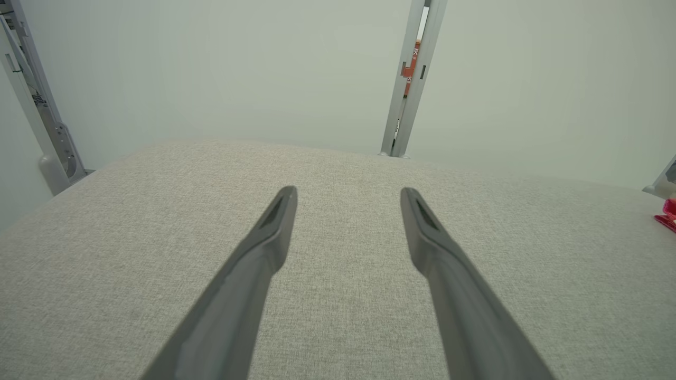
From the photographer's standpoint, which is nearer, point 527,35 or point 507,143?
point 527,35

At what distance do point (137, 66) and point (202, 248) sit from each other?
2.353 ft

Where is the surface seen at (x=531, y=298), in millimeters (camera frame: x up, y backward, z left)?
(-107, -229, -176)

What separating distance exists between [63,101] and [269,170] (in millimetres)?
832

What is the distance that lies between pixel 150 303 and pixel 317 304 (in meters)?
0.129

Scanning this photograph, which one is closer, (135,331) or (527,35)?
(135,331)

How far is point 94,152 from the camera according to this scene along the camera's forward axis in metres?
0.807

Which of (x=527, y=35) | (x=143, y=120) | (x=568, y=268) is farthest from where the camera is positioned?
(x=143, y=120)

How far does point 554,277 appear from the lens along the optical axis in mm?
252

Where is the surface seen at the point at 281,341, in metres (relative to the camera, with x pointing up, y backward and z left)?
(-0.115, -0.181, 0.040)

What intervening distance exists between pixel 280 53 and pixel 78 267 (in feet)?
2.024

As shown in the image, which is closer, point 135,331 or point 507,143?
point 135,331

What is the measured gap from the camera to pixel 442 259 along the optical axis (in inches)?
2.85

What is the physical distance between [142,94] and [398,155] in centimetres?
77.6

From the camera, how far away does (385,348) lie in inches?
7.26

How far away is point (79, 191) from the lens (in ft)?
1.004

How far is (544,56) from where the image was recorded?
25.91 inches

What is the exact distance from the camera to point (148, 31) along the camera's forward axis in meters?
0.639

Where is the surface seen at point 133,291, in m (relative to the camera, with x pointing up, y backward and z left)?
(-0.088, -0.198, 0.163)

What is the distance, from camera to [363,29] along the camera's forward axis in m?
0.637

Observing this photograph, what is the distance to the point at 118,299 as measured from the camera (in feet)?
0.630

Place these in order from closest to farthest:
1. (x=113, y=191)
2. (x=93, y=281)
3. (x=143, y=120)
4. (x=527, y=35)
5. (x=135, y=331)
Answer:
1. (x=135, y=331)
2. (x=93, y=281)
3. (x=113, y=191)
4. (x=527, y=35)
5. (x=143, y=120)

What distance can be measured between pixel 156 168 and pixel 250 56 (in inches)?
17.42
